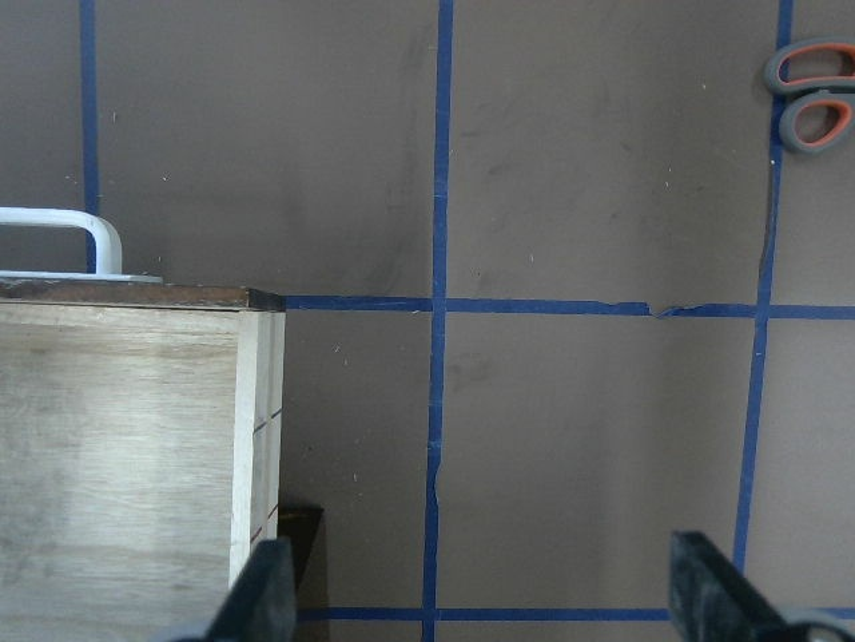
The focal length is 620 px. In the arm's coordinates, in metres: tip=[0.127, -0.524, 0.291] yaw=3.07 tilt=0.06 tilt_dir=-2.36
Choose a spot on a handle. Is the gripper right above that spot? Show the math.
Handle: pixel (826, 80)
Spot straight below the gripper: (436, 377)
Gap right in the picture ~ 0.276 m
Gap up in the picture ~ 0.202 m
Picture right, in the arm's axes = (cos(yaw), sin(yaw)) = (cos(3.07), sin(3.07)) = (-0.997, 0.072)
Picture up, in the arm's axes = (-sin(yaw), cos(yaw)) = (-0.072, -0.997)
Move = gap right * picture right + gap up * picture up = 0.276 * (-0.997, 0.072) + 0.202 * (-0.072, -0.997) = (-0.290, -0.182) m
Target = tip + move = (0.127, -0.524) + (-0.290, -0.182) = (-0.163, -0.706) m
Length of the move = sqrt((-0.290)**2 + (-0.182)**2) = 0.342 m
Lined up (within 0.02 m)? 0.342 >= 0.02, so no
